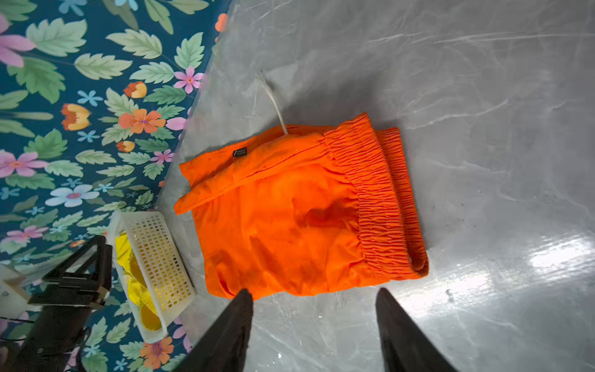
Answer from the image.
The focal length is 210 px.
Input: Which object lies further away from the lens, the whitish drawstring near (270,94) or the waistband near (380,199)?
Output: The whitish drawstring.
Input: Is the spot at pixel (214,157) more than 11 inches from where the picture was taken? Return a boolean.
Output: True
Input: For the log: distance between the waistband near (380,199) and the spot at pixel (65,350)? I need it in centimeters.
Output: Approximately 47.9 centimeters.
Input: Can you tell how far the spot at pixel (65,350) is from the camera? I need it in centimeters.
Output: Approximately 29.8 centimeters.
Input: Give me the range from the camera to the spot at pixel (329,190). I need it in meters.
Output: Approximately 0.281 meters.
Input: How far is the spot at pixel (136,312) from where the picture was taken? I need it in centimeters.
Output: Approximately 66.4 centimeters.
